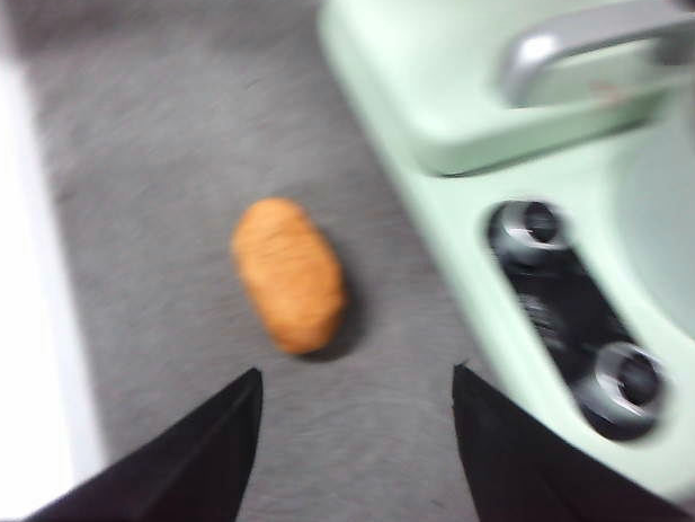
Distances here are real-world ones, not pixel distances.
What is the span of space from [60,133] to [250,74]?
138mm

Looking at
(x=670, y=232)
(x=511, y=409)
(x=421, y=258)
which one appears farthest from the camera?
(x=421, y=258)

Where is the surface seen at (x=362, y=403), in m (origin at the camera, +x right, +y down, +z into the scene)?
(0.008, 0.080, 0.287)

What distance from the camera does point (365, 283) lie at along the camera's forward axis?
31.9 centimetres

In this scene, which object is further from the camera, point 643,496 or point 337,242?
point 337,242

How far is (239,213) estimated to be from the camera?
0.333 meters

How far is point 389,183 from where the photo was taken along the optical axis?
0.352m

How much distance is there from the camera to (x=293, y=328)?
0.265 meters

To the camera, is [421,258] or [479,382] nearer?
[479,382]

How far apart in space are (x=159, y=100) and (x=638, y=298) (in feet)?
1.095

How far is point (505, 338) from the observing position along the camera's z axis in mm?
255

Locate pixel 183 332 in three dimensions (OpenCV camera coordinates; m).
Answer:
(-0.095, 0.041, 0.297)

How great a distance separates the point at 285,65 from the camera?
39.1 centimetres

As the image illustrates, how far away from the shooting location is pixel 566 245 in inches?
10.23

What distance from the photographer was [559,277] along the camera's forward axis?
27.0 cm

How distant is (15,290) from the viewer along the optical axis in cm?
30.0

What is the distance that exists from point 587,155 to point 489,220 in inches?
3.33

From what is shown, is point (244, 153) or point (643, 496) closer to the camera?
point (643, 496)

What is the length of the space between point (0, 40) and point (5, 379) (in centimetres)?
26.3

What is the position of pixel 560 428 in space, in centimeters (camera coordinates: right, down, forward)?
(10.0, 7.9, 23.7)

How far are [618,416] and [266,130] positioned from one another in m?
0.279

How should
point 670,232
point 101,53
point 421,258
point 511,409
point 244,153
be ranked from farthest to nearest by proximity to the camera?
point 101,53 > point 244,153 > point 421,258 > point 670,232 > point 511,409

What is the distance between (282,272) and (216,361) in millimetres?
69
